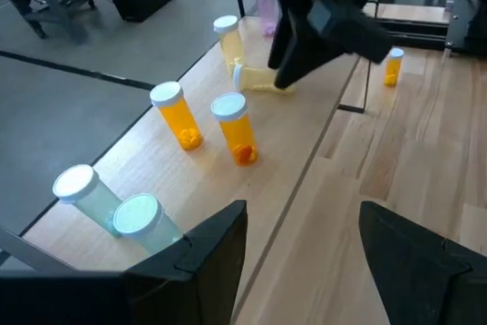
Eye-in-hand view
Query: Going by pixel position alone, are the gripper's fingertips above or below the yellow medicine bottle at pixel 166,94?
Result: below
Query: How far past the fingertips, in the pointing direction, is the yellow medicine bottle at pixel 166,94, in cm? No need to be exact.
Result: 14
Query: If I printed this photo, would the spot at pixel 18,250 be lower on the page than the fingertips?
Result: yes
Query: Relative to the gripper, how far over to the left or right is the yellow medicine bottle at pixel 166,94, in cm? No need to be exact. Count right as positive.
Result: -10
